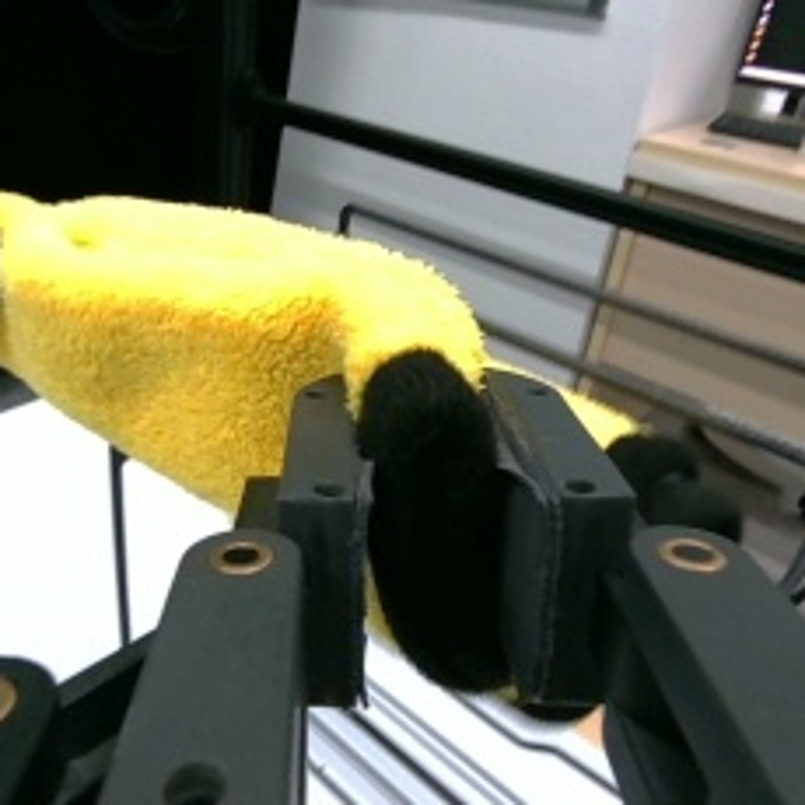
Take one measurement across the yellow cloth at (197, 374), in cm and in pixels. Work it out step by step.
True size ≈ 5.9 cm
Edge pixels: (172, 477), (238, 213)
Size in pixels = √((238 - 172)² + (477 - 213)²) = 272 px
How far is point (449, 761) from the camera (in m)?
0.38
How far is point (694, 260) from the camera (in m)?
1.30
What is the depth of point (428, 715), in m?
0.40
